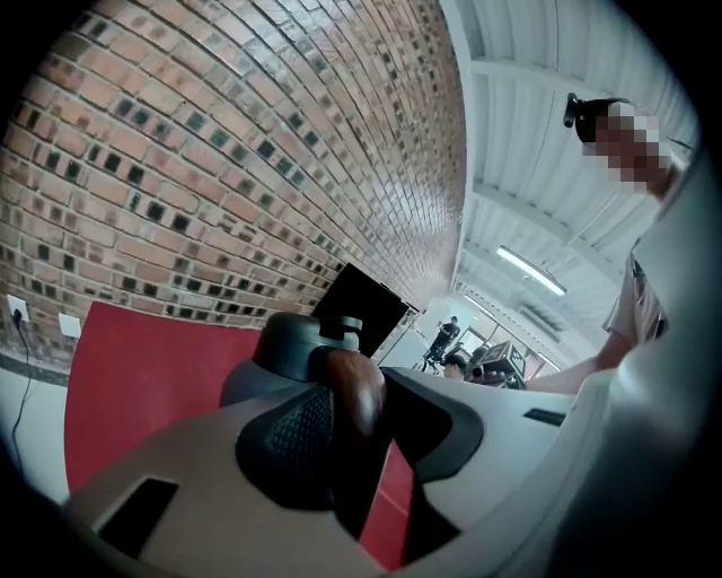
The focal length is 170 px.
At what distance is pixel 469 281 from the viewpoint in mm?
4527

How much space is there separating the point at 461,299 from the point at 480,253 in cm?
243.8

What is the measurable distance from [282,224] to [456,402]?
64.4 centimetres

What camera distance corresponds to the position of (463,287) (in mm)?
5008

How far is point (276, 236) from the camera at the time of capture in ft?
1.879

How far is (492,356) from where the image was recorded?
0.272m

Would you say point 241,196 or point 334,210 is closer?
point 241,196

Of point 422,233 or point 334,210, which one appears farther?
point 422,233

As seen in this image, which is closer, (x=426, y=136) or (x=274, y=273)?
(x=274, y=273)

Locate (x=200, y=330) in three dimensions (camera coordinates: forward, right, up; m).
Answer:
(0.285, -0.337, -0.102)

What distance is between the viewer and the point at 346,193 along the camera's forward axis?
2.202 ft

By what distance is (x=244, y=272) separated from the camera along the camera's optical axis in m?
0.556

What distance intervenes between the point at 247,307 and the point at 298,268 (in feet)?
0.907

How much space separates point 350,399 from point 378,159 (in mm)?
853

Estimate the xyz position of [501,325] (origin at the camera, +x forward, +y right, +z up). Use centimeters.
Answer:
(447.9, 474.2, -139.7)

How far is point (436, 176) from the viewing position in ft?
3.464

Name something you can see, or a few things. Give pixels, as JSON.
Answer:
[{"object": "grey lid", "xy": [296, 336]}]

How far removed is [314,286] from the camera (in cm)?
86.5
